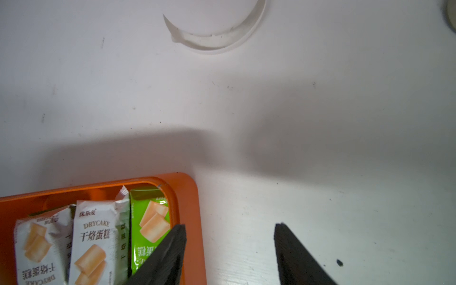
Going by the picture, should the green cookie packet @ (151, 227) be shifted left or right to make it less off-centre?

right

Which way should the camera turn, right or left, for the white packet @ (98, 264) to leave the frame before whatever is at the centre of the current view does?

right

